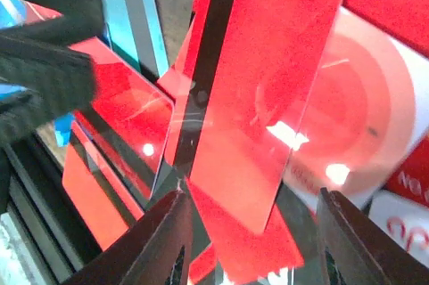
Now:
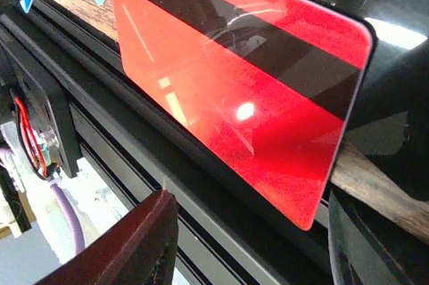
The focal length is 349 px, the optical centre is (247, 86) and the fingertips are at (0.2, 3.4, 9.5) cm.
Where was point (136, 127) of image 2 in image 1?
[59, 209]
